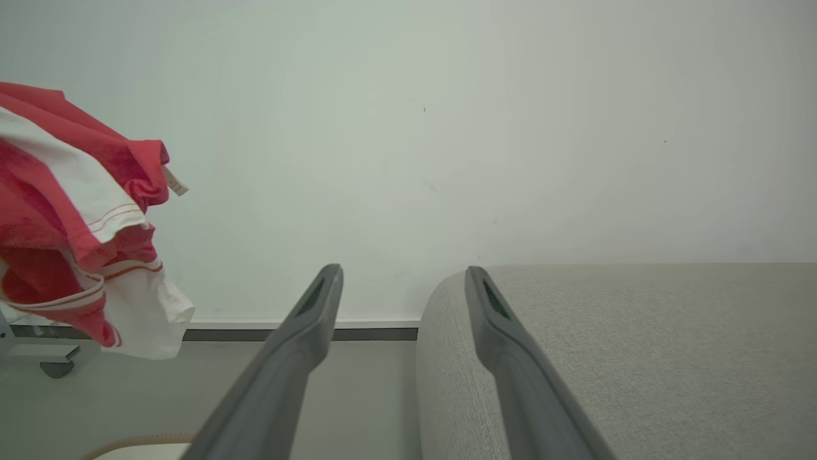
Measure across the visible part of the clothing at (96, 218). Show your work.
True size ≈ 16.4 cm
Edge pixels: (96, 120), (96, 340)
Size in pixels = 340 - 120 = 220 px
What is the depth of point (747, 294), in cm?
37.9
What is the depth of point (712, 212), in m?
0.756
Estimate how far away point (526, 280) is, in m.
0.467
